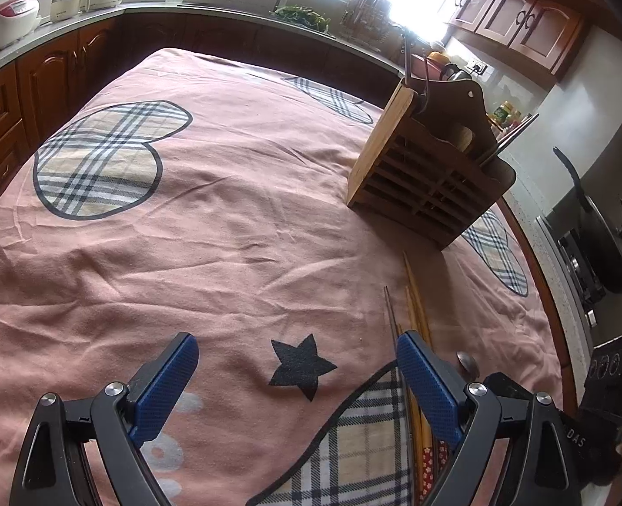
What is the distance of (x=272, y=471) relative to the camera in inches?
4.58

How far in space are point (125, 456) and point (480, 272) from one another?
0.403 m

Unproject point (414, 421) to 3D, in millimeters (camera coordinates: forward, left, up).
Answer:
(164, -81, -126)

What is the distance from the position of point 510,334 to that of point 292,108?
0.453 metres

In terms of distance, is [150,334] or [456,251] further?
[456,251]

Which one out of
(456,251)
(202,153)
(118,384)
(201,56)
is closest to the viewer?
(118,384)

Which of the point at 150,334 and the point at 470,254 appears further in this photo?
the point at 470,254

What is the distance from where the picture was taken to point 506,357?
24.4 cm

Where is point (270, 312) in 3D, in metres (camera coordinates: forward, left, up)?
(0.173, 0.026, -0.040)

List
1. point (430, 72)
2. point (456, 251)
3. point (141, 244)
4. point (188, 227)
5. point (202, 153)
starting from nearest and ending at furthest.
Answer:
point (141, 244)
point (188, 227)
point (202, 153)
point (456, 251)
point (430, 72)

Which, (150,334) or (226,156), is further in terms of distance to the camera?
(226,156)

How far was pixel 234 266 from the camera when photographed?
0.183m

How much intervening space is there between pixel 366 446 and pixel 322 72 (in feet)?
4.593

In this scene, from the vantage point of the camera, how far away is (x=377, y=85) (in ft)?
3.787

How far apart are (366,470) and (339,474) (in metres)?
0.021

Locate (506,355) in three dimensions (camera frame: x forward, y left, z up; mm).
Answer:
(245, -240, -120)

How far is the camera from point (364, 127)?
1.447ft

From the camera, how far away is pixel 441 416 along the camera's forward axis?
69 millimetres

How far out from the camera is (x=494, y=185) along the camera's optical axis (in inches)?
9.03

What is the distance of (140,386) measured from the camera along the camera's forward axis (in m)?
0.067

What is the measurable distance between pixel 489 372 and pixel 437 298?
107 mm

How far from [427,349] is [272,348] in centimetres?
9.8

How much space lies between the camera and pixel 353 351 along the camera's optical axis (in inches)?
7.19
